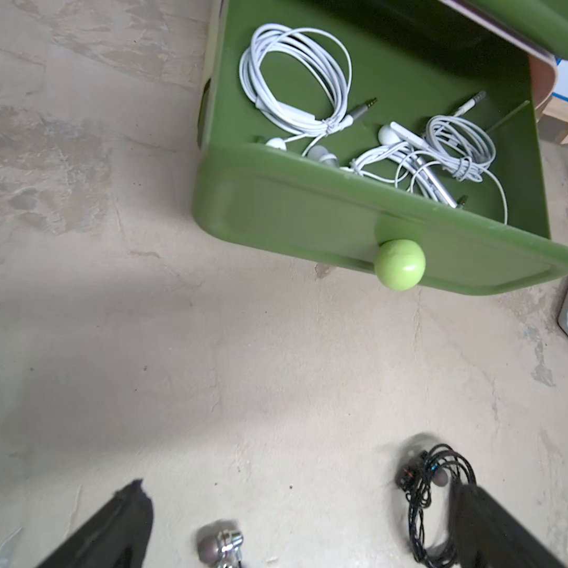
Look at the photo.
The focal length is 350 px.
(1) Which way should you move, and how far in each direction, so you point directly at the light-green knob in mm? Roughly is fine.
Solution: 42 millimetres to the right / 32 millimetres up.
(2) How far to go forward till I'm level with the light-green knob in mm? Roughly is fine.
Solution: 87 millimetres.
